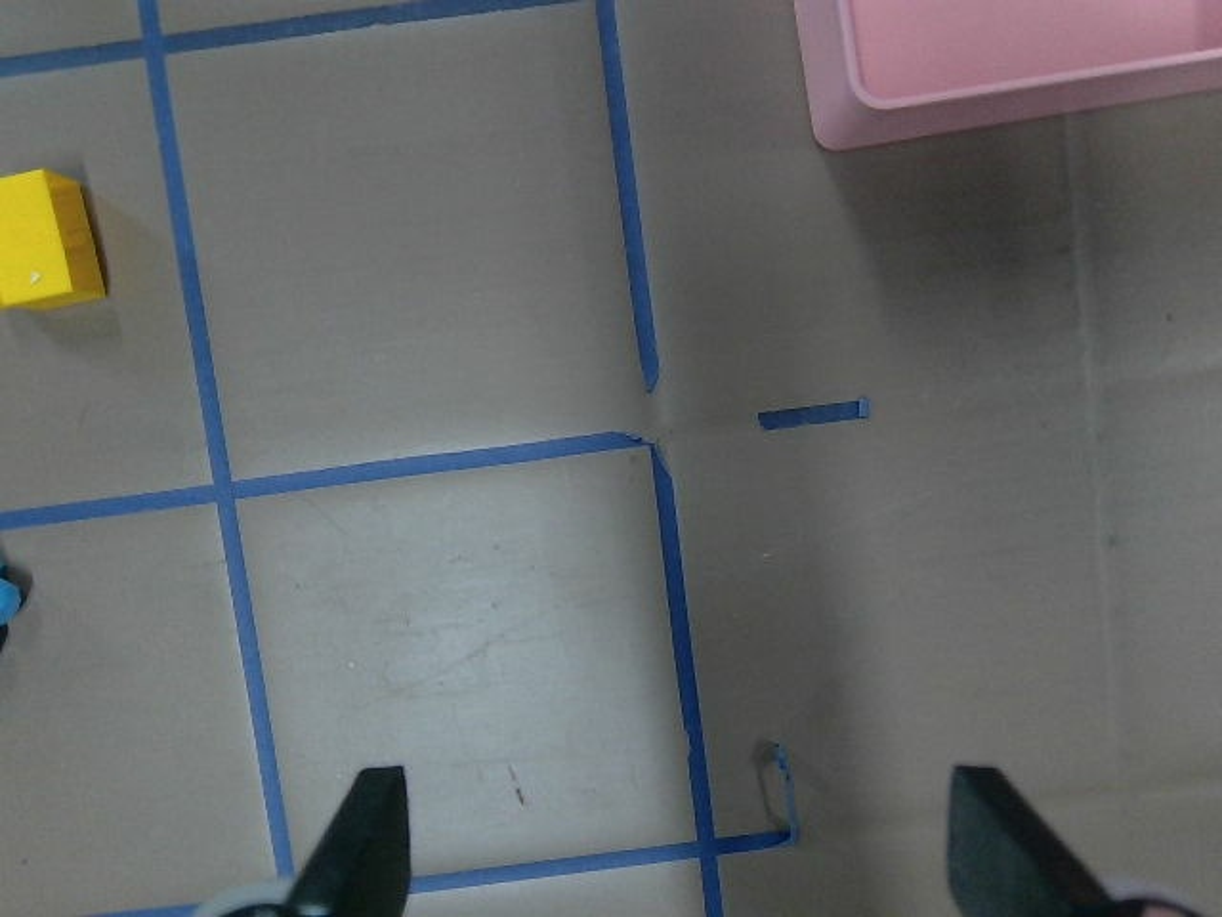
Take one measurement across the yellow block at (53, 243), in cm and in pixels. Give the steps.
Physical size ~ 6.8 cm
Edge pixels: (53, 172), (53, 306)
Apparent size = 306 - 172 = 134 px
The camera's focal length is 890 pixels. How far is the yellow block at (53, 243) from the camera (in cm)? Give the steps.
Depth = focal length * physical size / apparent size = 890 * 6.8 / 134 = 45.2 cm
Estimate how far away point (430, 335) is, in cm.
48.0
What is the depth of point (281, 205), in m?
0.473
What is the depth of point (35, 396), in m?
0.481
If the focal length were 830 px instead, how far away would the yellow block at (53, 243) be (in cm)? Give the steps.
Depth = focal length * physical size / apparent size = 830 * 6.8 / 134 = 42.1 cm
